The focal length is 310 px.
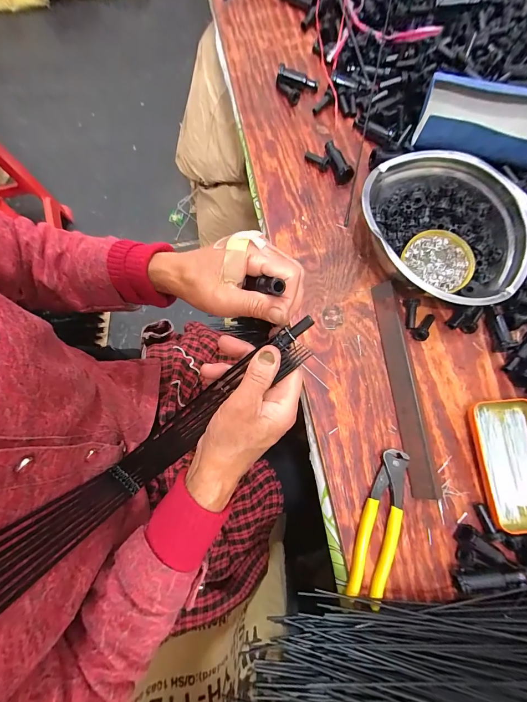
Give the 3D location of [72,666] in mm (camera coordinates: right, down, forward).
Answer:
(-141, 235, 207)

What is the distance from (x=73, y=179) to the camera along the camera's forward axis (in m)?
1.59

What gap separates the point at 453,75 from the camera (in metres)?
0.46

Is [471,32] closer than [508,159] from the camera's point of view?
No

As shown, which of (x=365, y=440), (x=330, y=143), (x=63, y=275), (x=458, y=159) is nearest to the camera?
(x=63, y=275)

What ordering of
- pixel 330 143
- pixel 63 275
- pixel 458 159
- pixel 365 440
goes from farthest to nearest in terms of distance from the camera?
pixel 330 143, pixel 458 159, pixel 365 440, pixel 63 275

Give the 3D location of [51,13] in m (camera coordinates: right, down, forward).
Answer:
(-1.170, -1.847, 1.788)

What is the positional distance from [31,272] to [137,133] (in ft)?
5.38

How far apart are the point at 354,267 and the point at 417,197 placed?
0.13m

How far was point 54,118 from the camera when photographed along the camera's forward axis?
4.957 ft

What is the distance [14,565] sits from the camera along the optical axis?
0.538 ft

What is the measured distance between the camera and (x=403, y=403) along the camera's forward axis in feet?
1.27

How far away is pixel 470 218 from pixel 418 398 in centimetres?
24.5

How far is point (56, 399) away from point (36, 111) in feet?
6.41

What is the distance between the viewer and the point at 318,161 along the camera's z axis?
485 mm

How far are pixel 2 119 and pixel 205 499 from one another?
2066 millimetres

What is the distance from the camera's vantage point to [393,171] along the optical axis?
439mm

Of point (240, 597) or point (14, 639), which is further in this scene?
point (240, 597)

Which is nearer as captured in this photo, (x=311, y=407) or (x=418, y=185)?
(x=311, y=407)

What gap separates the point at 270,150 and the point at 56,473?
50.8 cm

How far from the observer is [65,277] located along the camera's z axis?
313 mm

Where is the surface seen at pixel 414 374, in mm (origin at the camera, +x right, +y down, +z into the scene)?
(189, 32, 397)

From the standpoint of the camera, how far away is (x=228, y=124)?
838 millimetres
